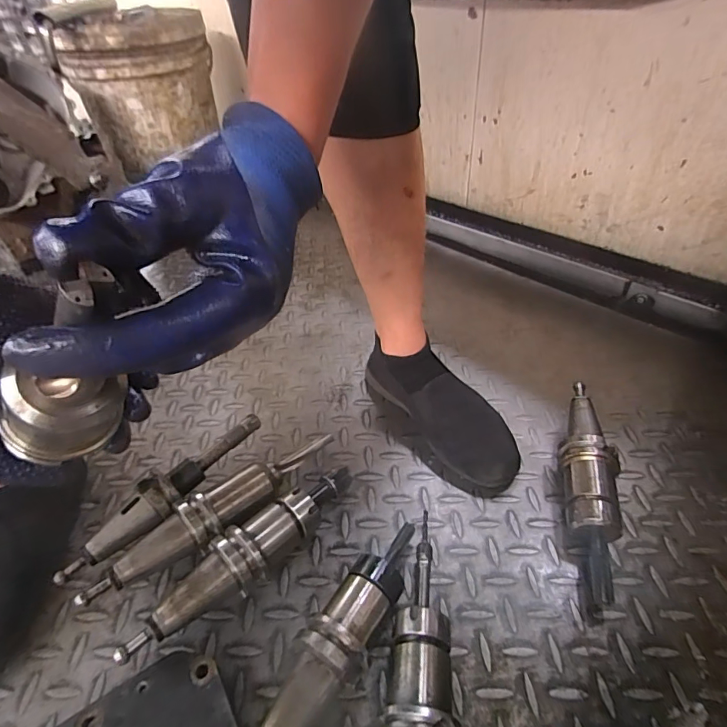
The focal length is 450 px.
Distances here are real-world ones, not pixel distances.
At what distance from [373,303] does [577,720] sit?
0.425 meters

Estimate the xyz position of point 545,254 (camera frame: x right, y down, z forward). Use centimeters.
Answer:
(33.1, -19.7, 82.6)

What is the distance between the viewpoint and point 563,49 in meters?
0.633

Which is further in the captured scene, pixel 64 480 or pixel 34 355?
pixel 64 480

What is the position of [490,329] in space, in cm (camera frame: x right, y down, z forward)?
(20.3, -5.4, 72.9)

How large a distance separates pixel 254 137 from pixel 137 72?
88.3 centimetres

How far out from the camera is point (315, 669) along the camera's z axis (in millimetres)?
342

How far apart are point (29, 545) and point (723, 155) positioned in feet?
2.950

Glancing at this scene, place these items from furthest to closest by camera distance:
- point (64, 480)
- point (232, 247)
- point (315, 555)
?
1. point (64, 480)
2. point (315, 555)
3. point (232, 247)

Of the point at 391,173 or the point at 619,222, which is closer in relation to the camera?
the point at 391,173

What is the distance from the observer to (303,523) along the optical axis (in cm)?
44.9

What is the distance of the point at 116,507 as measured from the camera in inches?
20.42

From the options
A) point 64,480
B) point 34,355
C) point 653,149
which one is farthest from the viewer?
point 653,149

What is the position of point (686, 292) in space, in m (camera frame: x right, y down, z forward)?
(0.490, -0.108, 0.689)

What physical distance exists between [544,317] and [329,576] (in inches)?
20.64

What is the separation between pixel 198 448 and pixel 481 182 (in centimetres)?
65.4

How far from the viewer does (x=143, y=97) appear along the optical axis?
0.905m

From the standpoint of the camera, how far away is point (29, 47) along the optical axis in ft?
2.487

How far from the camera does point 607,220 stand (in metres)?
0.710

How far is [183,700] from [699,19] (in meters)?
0.861

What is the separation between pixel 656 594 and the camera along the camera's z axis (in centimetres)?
42.3

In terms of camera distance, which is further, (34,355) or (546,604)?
(546,604)

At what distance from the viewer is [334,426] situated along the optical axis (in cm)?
59.3
